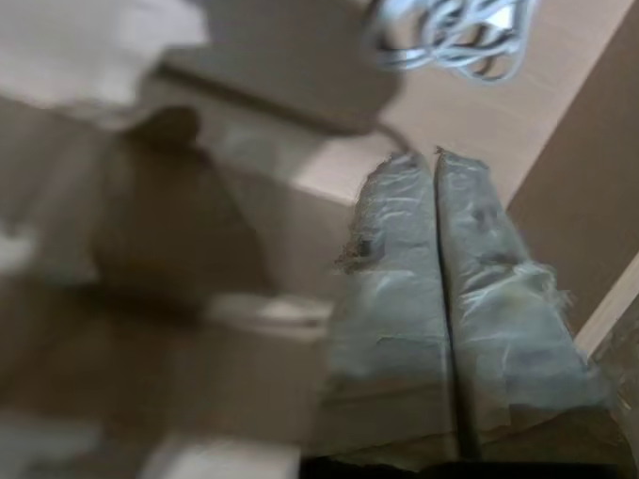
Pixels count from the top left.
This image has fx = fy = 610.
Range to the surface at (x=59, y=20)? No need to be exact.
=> around 31 centimeters
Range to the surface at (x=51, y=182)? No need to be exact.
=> around 30 centimeters
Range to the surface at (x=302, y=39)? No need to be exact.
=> around 34 centimeters
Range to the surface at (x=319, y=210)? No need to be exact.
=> around 39 centimeters
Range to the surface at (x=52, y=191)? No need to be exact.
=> around 29 centimeters
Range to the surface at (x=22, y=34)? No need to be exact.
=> around 31 centimeters
